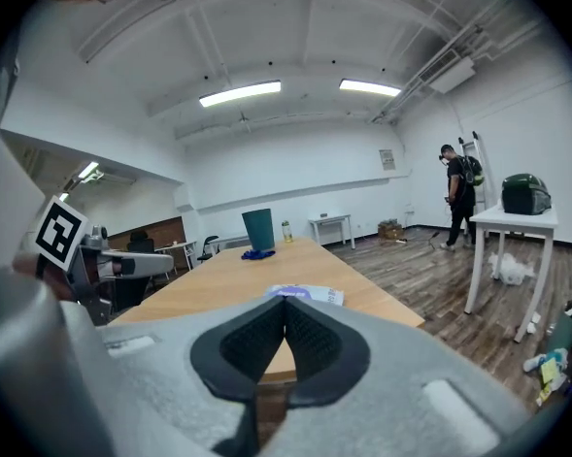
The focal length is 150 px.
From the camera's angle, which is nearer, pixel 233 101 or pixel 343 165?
pixel 233 101

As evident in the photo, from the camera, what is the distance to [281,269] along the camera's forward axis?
1.966 ft

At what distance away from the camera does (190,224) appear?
3.091 meters

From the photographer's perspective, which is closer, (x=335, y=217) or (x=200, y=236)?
(x=335, y=217)

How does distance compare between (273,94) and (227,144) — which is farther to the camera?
(227,144)

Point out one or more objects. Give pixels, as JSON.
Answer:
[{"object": "wipe pack", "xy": [307, 294]}]

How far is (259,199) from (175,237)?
2.338 metres

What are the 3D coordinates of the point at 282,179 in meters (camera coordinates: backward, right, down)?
(-3.136, -0.086, -1.077)

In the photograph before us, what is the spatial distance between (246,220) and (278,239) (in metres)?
2.349

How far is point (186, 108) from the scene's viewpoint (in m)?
1.934

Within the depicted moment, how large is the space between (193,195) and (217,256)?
2.785 m

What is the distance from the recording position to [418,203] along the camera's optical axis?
3.044m

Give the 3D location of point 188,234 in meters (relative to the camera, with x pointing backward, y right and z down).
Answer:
(-3.110, -2.305, 0.152)

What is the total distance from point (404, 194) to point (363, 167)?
4.786ft

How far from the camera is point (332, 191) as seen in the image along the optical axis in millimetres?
3273

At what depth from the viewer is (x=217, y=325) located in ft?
0.208

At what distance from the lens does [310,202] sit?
328.2 centimetres

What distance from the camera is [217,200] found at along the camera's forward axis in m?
3.115
